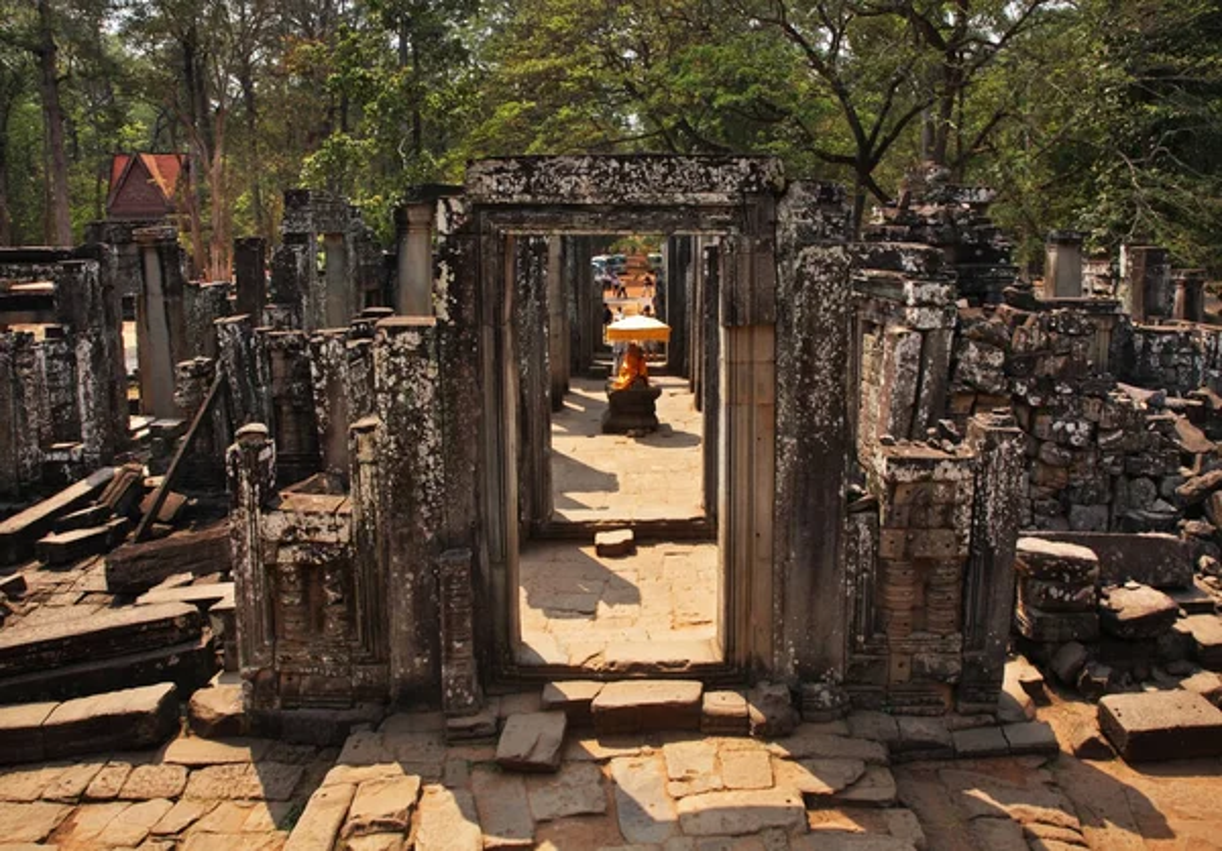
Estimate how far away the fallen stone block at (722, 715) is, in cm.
632.8
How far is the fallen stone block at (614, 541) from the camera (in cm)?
941.4
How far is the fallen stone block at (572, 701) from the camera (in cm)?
641.0
